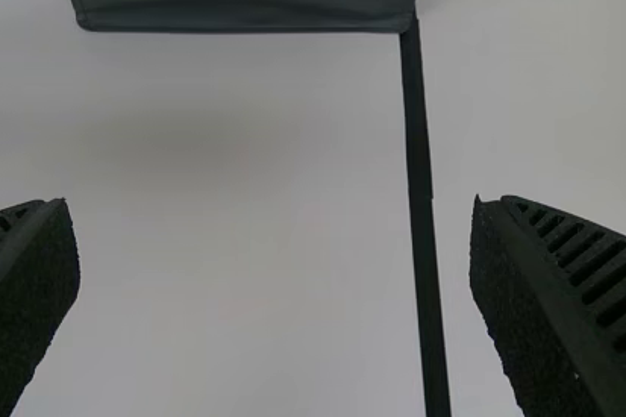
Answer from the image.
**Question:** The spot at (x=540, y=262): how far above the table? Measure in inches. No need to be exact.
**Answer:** 14

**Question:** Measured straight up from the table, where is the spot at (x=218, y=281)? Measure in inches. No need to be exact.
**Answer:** 0

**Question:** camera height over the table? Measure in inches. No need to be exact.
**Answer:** 17

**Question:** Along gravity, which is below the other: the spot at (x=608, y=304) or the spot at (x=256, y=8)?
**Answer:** spot at (x=256, y=8)

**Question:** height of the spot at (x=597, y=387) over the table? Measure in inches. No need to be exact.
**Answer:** 14

